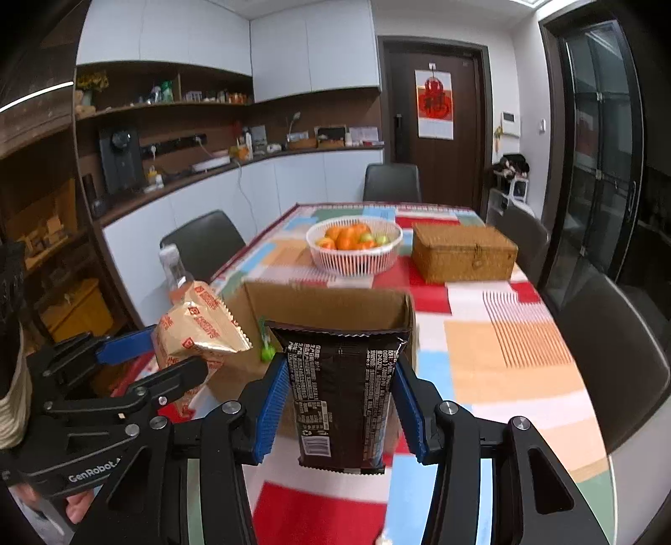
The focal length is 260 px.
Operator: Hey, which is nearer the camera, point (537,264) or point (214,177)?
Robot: Point (537,264) is closer to the camera.
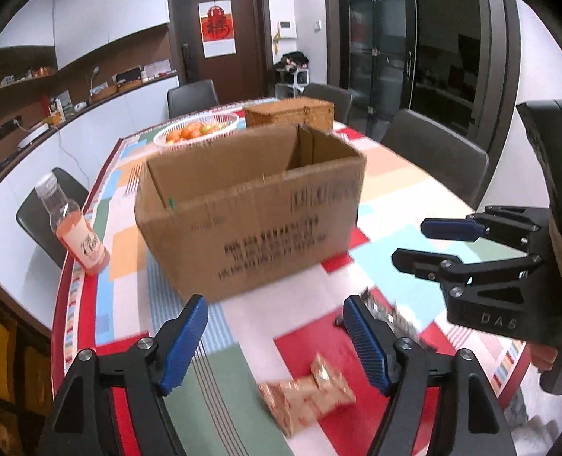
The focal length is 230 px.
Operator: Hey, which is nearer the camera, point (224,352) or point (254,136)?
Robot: Point (224,352) is closer to the camera.
